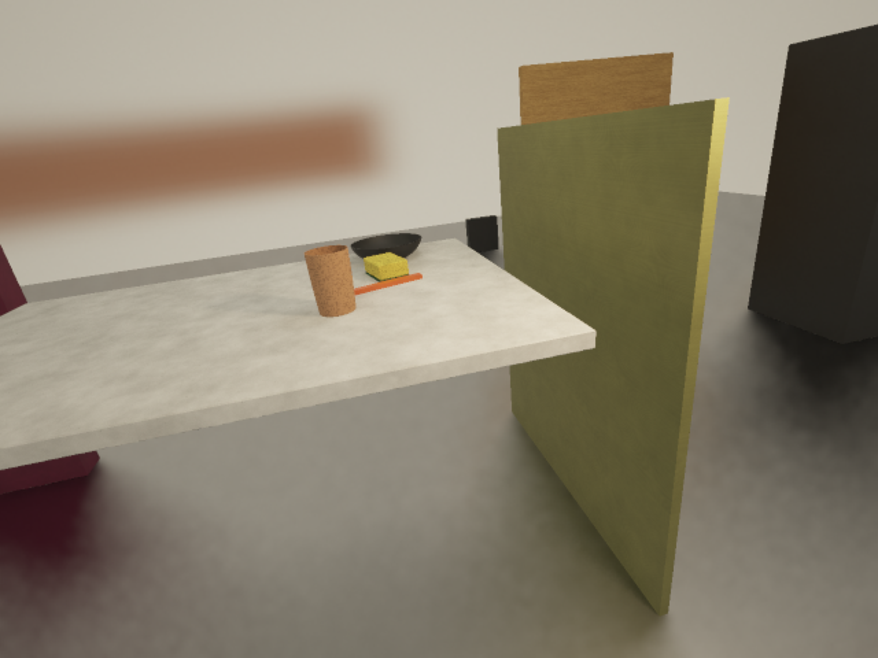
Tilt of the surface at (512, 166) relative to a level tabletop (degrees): 90 deg
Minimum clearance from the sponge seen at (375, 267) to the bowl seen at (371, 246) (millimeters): 13 mm
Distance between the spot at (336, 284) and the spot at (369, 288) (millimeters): 147 mm
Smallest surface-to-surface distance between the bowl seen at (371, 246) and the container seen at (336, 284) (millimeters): 253 mm
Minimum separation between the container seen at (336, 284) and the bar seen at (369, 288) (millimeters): 48 mm
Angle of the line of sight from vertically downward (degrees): 68 deg
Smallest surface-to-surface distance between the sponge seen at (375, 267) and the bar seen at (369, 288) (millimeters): 19 mm
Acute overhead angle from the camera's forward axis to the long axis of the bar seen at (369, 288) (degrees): 63 deg
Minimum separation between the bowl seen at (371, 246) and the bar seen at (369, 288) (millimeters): 136 mm
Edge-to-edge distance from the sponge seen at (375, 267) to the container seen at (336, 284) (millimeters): 130 mm
